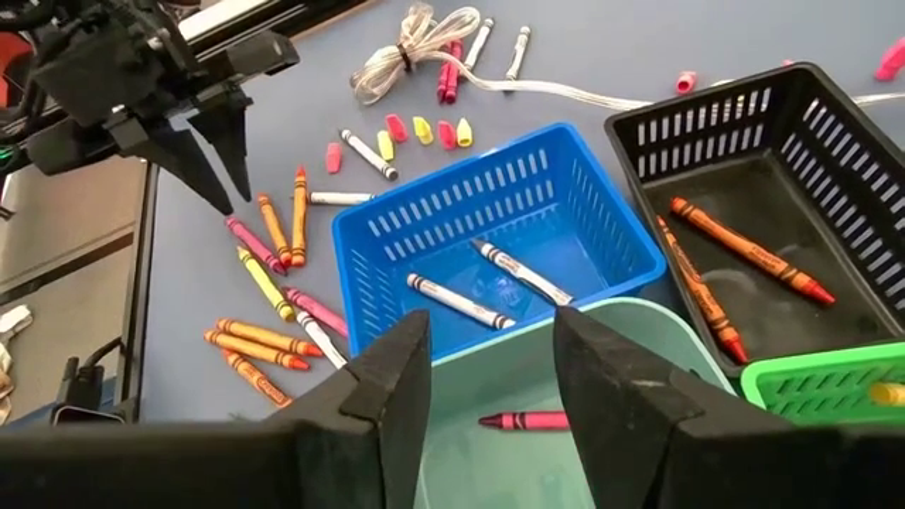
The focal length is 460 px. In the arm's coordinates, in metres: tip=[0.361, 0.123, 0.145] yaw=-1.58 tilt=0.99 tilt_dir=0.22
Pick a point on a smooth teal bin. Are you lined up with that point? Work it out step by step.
Smooth teal bin: at (491, 468)
Spot straight below the gripper: (566, 449)
Gap right in the picture ≈ -0.037 m
Gap up in the picture ≈ -0.006 m
Picture right, in the arm's axes = (cos(yaw), sin(yaw)) = (cos(-1.58), sin(-1.58)) = (-0.009, -1.000)
Picture up, in the arm's axes = (-sin(yaw), cos(yaw)) = (1.000, -0.009)
Move = gap right × picture right + gap up × picture up = -0.037 × (-0.009, -1.000) + (-0.006) × (1.000, -0.009) = (-0.006, 0.037) m
Target = tip + move = (0.361, 0.123) + (-0.006, 0.037) = (0.355, 0.160) m
Distance to move = √((-0.006)² + 0.037²) = 0.037 m
Lined up (within 0.02 m)? 0.037 ≥ 0.02, so no
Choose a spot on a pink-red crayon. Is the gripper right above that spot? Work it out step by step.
Pink-red crayon: at (532, 422)
Spot straight below the gripper: (566, 449)
Gap right in the picture ≈ -0.014 m
Gap up in the picture ≈ 0.013 m
Picture right, in the arm's axes = (cos(yaw), sin(yaw)) = (cos(-1.58), sin(-1.58)) = (-0.009, -1.000)
Picture up, in the arm's axes = (-sin(yaw), cos(yaw)) = (1.000, -0.009)
Move = gap right × picture right + gap up × picture up = -0.014 × (-0.009, -1.000) + 0.013 × (1.000, -0.009) = (0.013, 0.014) m
Target = tip + move = (0.361, 0.123) + (0.013, 0.014) = (0.374, 0.137) m
Distance to move = √(0.013² + 0.014²) = 0.019 m
Lined up (within 0.02 m)? 0.019 < 0.02, so yes
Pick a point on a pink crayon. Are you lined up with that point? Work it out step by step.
Pink crayon: at (236, 226)
Spot straight below the gripper: (566, 449)
Gap right in the picture ≈ -0.237 m
Gap up in the picture ≈ 0.178 m
Picture right, in the arm's axes = (cos(yaw), sin(yaw)) = (cos(-1.58), sin(-1.58)) = (-0.009, -1.000)
Picture up, in the arm's axes = (-sin(yaw), cos(yaw)) = (1.000, -0.009)
Move = gap right × picture right + gap up × picture up = -0.237 × (-0.009, -1.000) + 0.178 × (1.000, -0.009) = (0.180, 0.235) m
Target = tip + move = (0.361, 0.123) + (0.180, 0.235) = (0.541, 0.358) m
Distance to move = √(0.180² + 0.235²) = 0.296 m
Lined up (within 0.02 m)? 0.296 ≥ 0.02, so no
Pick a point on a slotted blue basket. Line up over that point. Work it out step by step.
Slotted blue basket: at (526, 197)
Spot straight below the gripper: (566, 449)
Gap right in the picture ≈ -0.003 m
Gap up in the picture ≈ 0.149 m
Picture right, in the arm's axes = (cos(yaw), sin(yaw)) = (cos(-1.58), sin(-1.58)) = (-0.009, -1.000)
Picture up, in the arm's axes = (-sin(yaw), cos(yaw)) = (1.000, -0.009)
Move = gap right × picture right + gap up × picture up = -0.003 × (-0.009, -1.000) + 0.149 × (1.000, -0.009) = (0.149, 0.002) m
Target = tip + move = (0.361, 0.123) + (0.149, 0.002) = (0.510, 0.125) m
Distance to move = √(0.149² + 0.002²) = 0.149 m
Lined up before moving (within 0.02 m)? 0.149 ≥ 0.02, so no
